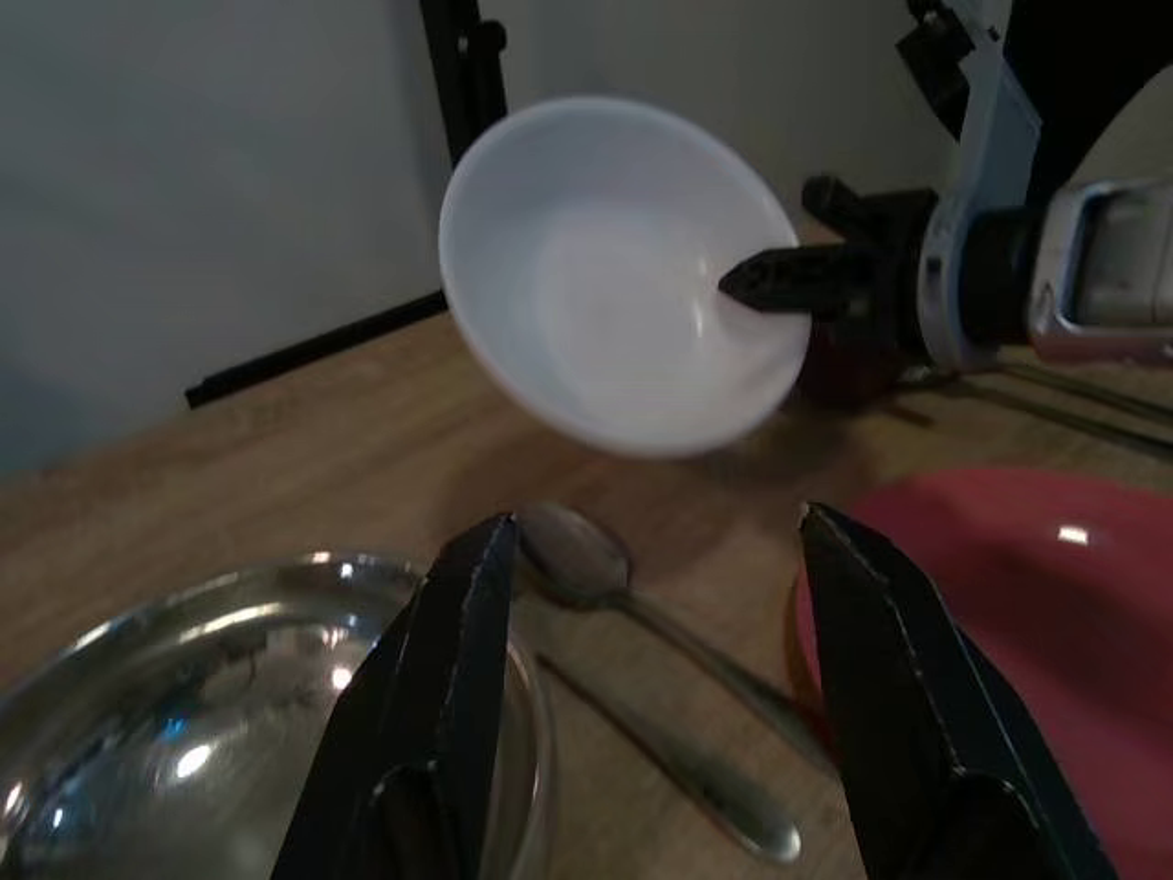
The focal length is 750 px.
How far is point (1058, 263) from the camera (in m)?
0.234
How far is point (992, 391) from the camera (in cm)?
45.5
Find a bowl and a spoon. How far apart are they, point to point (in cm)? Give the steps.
Bowl: pixel (596, 219), depth ≈ 33.2 cm
Spoon: pixel (580, 560), depth ≈ 33.2 cm
Difference across the image ≈ 15.1 cm
Depth difference = 33.2 − 33.2 = 0.0 cm
Total distance = √(difference across the image² + depth difference²) = √(15.1² + 0.0²) = 15.1 cm
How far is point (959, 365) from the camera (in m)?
0.262
